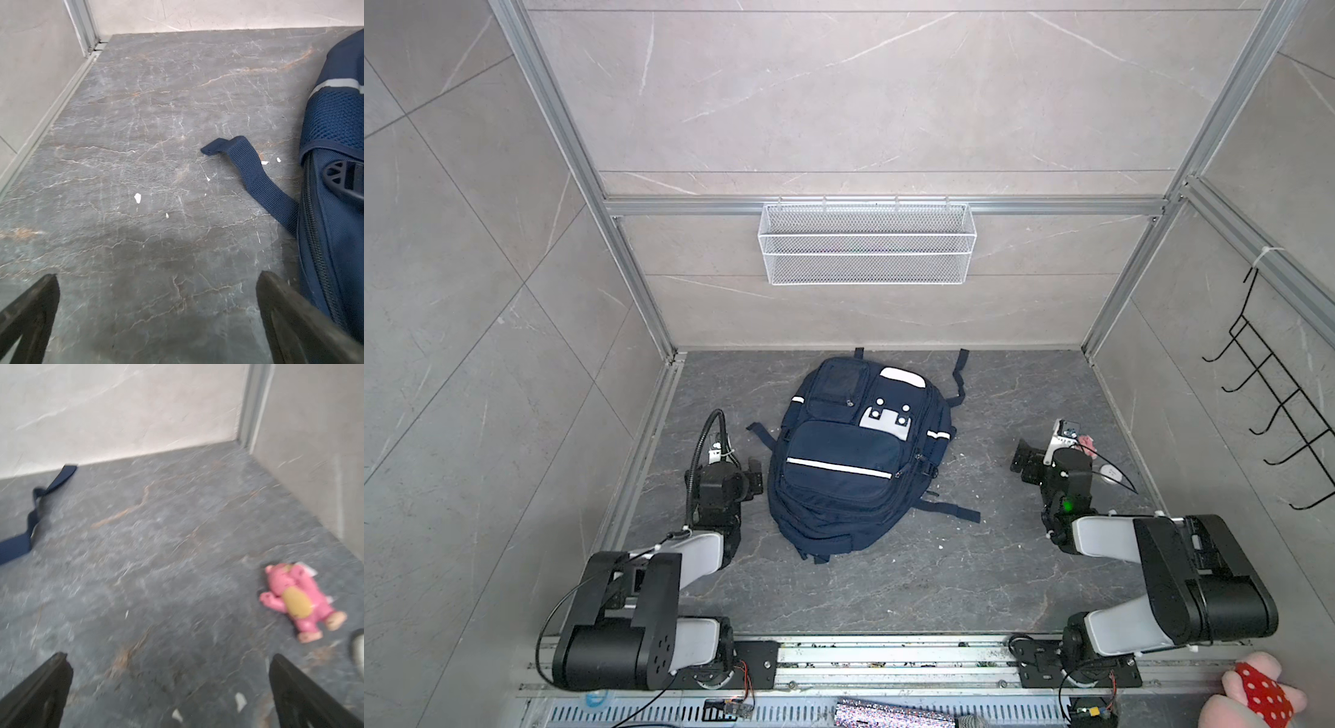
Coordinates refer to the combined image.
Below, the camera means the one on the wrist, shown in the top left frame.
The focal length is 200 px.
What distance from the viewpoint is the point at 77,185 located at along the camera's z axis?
0.700 ft

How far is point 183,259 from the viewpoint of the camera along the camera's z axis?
0.563 feet

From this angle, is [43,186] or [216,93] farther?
[216,93]

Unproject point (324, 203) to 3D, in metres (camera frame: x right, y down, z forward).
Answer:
(0.104, 0.015, 0.166)

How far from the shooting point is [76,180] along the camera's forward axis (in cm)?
21.8

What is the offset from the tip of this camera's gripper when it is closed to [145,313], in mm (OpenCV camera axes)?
(-15, 43, 57)

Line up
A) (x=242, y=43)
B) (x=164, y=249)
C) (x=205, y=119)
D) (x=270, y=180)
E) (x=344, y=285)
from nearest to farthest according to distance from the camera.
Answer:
1. (x=344, y=285)
2. (x=164, y=249)
3. (x=270, y=180)
4. (x=205, y=119)
5. (x=242, y=43)

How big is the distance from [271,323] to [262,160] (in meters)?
0.159

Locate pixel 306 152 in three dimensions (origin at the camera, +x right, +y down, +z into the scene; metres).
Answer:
(0.111, -0.026, 0.200)

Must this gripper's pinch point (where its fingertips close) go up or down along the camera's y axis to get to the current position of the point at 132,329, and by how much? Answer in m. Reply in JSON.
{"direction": "down", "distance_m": 0.051}

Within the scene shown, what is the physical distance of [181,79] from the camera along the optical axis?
0.308 metres

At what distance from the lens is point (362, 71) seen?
227 mm

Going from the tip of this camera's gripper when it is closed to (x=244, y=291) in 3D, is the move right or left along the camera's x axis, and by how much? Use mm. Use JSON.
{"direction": "right", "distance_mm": 57}

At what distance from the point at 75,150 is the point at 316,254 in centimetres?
25.5

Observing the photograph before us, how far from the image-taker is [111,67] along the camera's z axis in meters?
0.344

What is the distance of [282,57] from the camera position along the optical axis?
32.4 cm

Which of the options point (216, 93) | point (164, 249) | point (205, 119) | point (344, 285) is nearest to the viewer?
point (344, 285)

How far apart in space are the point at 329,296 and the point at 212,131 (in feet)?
0.561

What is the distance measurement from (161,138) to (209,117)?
0.068 m

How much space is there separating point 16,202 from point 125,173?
4.91 inches

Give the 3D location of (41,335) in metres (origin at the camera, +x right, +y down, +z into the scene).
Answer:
(-0.057, 0.058, 0.078)

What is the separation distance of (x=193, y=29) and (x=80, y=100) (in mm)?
255

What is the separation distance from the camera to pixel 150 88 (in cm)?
30.0

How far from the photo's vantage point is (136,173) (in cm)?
21.9

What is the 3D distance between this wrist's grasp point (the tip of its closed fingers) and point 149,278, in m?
0.075

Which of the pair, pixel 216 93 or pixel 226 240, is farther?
pixel 216 93
